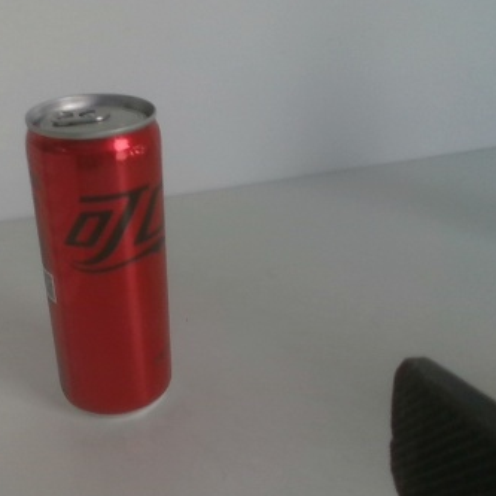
the slim red soda can at 91,131 range from camera:
25.0 centimeters
the slim red soda can at 91,131 span across:
5.2 centimeters
object length the slim red soda can at 91,131:
14.6 centimeters
